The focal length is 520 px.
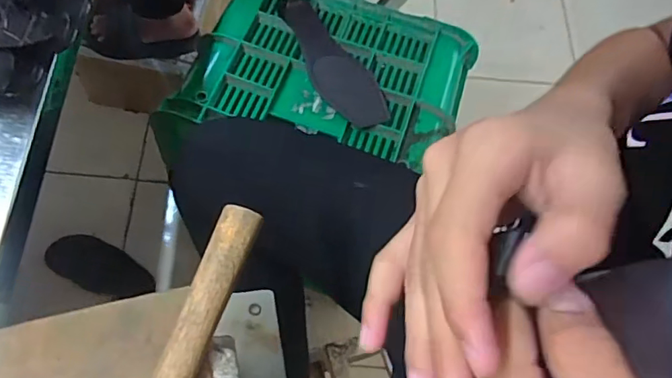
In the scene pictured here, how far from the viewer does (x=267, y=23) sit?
0.761m

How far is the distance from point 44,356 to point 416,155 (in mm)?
523

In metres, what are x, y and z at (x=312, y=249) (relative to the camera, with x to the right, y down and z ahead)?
(-0.029, 0.069, 0.584)

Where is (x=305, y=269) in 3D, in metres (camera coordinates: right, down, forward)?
(-0.038, 0.092, 0.588)

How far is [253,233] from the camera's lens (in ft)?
1.162

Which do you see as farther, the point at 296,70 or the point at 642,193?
the point at 296,70

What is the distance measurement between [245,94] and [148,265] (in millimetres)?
610

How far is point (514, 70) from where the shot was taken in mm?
1500

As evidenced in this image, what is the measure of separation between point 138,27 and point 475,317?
3.446 feet

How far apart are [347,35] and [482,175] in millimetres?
652

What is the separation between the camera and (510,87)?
148.1 cm

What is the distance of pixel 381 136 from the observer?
717mm

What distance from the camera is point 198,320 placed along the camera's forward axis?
32.1cm

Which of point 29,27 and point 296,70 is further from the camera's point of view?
point 296,70

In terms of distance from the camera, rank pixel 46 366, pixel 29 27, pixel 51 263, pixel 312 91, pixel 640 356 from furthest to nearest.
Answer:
pixel 51 263 → pixel 312 91 → pixel 29 27 → pixel 46 366 → pixel 640 356

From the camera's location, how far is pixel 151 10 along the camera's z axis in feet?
4.460

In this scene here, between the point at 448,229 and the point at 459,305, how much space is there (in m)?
0.027

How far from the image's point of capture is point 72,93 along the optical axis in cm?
124.1

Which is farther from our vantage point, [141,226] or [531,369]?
[141,226]

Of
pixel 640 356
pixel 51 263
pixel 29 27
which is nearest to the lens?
pixel 640 356

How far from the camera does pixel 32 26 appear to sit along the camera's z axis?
389 millimetres

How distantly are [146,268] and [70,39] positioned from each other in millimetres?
795

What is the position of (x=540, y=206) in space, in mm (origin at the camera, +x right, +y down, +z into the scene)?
(79, 7, 214)
